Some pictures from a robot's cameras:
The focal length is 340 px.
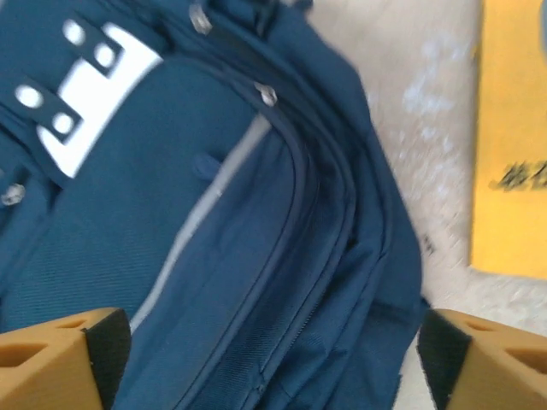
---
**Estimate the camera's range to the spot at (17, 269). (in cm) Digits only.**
24.3

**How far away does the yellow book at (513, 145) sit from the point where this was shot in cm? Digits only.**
19.7

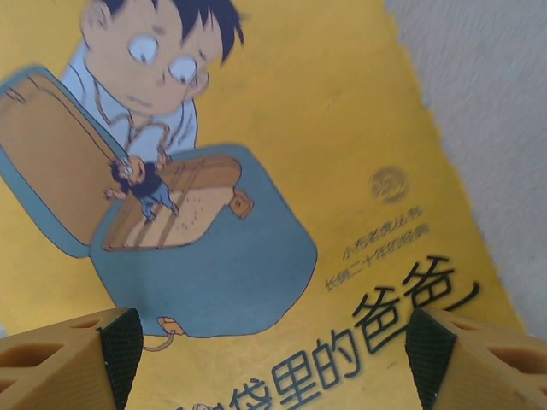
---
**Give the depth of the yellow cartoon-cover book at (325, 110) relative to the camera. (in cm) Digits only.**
8.6

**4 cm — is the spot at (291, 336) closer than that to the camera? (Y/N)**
N

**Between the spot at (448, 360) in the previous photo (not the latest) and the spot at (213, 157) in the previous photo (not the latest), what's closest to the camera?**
spot at (448, 360) in the previous photo (not the latest)

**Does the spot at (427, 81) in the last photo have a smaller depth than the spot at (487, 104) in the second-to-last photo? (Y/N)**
Y

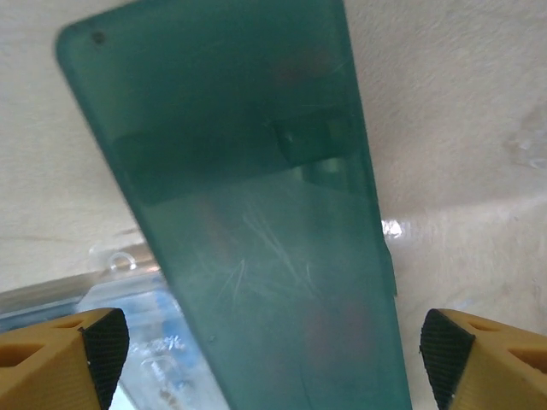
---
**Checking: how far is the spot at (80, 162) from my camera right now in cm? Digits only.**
11.6

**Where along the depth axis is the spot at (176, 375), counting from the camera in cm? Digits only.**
14.5

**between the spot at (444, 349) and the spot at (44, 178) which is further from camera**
spot at (44, 178)

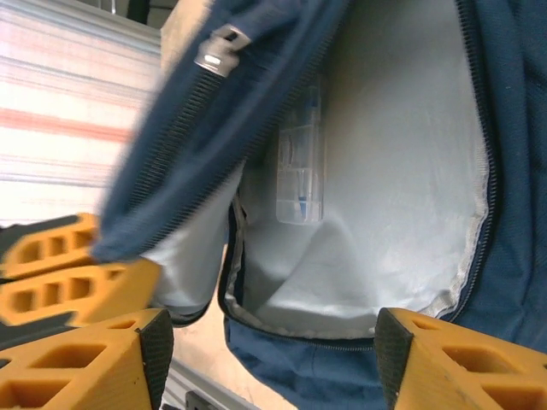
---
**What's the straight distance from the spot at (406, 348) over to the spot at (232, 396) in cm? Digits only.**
44.2

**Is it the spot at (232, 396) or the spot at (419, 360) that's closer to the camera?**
spot at (419, 360)

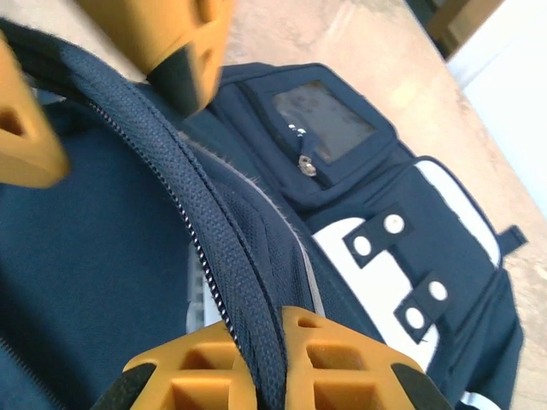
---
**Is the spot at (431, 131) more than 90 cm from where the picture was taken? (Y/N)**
N

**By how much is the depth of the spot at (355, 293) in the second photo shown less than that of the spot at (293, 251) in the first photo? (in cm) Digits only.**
7.5

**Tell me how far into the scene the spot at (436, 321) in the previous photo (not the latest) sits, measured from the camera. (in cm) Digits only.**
8.1

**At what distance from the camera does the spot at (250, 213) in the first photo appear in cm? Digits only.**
17.0

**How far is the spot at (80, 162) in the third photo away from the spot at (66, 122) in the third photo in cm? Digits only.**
1.4

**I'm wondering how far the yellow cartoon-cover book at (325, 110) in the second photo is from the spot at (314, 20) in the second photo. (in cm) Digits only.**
2.2

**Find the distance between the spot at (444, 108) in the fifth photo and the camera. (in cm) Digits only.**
49.6

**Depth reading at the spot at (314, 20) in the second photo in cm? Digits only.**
8.3

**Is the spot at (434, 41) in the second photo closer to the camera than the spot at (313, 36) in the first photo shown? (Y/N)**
Y

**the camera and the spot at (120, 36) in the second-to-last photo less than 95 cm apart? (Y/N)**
Y

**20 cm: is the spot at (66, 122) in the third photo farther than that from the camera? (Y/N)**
N

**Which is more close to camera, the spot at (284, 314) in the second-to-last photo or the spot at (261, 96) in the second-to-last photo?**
spot at (261, 96) in the second-to-last photo

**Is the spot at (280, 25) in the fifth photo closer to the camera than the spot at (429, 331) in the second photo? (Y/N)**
N

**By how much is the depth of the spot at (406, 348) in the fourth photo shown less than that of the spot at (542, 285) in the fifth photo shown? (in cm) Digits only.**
31.8

